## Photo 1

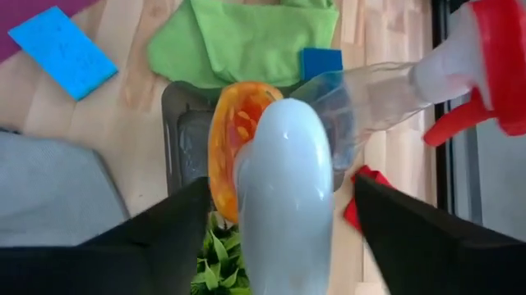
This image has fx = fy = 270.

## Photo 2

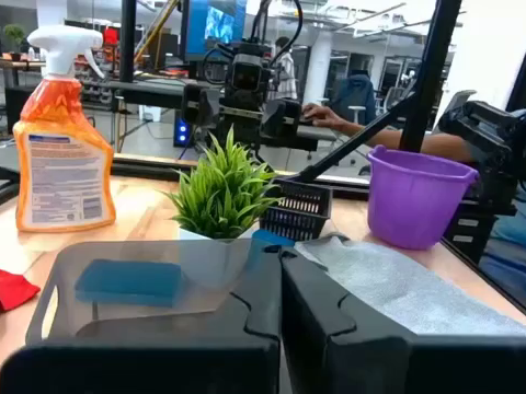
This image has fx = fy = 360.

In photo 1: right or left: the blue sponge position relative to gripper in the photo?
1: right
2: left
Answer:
2
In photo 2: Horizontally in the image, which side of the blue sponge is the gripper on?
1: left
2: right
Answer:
2
